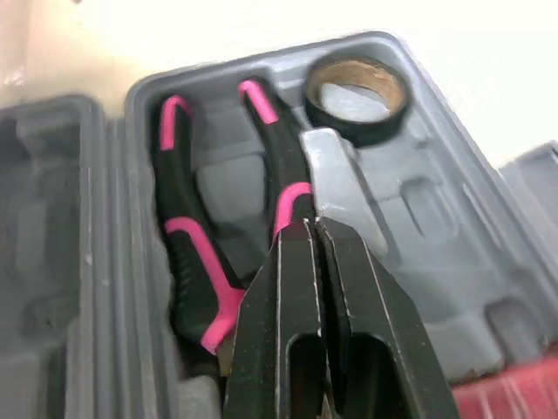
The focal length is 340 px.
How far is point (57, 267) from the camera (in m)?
0.114
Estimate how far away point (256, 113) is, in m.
0.126
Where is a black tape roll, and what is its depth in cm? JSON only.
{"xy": [355, 70], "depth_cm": 14.4}
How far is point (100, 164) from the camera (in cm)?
11.4
